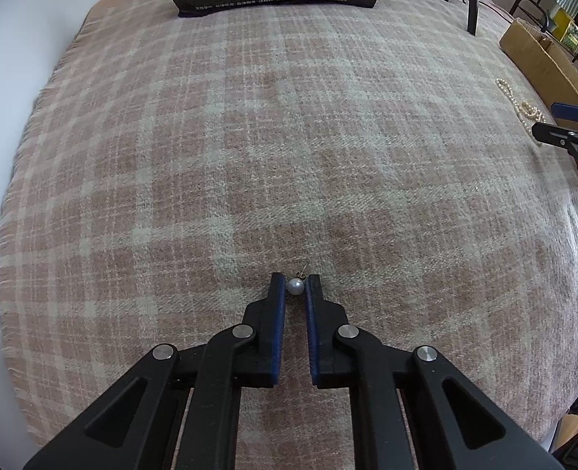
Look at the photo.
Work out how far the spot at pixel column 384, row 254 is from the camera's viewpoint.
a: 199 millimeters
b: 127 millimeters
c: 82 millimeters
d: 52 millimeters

b

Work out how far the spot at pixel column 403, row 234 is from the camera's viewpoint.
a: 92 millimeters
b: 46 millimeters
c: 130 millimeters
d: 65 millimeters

c

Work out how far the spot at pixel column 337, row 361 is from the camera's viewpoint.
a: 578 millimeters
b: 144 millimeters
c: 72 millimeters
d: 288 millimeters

c

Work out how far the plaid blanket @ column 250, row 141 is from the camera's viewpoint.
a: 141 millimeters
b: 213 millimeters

a

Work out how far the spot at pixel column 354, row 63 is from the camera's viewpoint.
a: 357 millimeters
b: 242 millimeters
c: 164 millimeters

c

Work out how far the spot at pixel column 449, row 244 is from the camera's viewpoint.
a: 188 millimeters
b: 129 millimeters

b

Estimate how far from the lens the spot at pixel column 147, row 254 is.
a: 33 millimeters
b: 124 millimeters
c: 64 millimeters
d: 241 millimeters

b

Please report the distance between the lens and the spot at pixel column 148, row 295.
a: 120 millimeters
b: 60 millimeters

a

